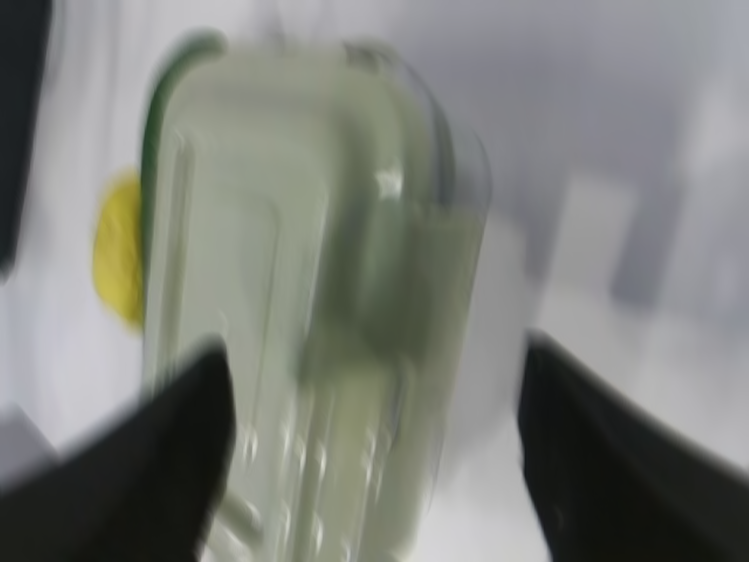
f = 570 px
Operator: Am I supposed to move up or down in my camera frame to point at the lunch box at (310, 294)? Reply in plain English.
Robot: In this camera frame, the fingers aim at the lunch box at (310, 294) once they move up.
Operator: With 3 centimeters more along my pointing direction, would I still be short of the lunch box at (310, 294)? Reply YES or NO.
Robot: NO
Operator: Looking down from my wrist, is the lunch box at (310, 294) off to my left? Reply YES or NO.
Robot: YES
